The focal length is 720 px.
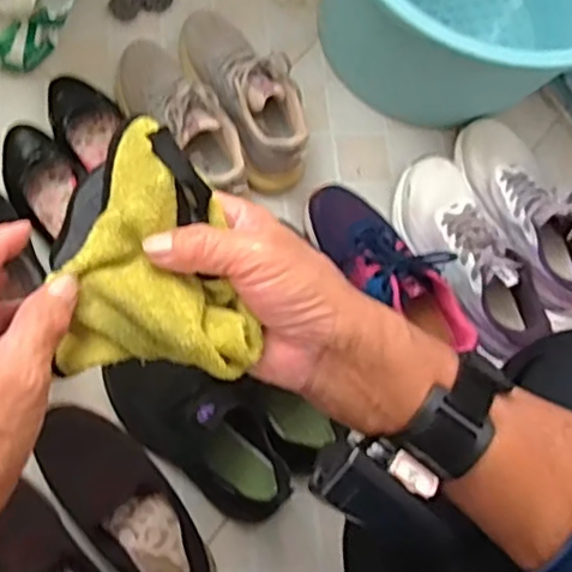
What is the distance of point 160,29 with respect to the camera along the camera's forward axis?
0.924m

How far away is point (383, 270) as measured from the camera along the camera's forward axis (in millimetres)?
807

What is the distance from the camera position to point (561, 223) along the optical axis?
905 millimetres

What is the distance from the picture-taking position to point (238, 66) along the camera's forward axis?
2.680 feet

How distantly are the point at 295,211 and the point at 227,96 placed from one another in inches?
6.40

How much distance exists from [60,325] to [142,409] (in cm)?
43.9

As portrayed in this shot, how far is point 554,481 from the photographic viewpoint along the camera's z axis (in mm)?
376

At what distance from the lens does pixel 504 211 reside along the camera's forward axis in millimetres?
889

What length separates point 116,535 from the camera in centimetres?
74.2

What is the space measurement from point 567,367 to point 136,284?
0.275 metres

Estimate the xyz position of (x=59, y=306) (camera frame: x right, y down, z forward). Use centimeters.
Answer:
(-11.3, 1.0, 34.9)

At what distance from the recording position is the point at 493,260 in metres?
0.832

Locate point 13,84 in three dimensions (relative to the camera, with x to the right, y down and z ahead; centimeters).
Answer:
(-34.1, -25.3, 84.2)

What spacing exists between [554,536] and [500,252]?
0.491 metres

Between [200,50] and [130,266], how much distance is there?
22.77 inches

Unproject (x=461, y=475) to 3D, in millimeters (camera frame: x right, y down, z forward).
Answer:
(80, 89, 388)

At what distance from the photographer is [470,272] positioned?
83.6cm
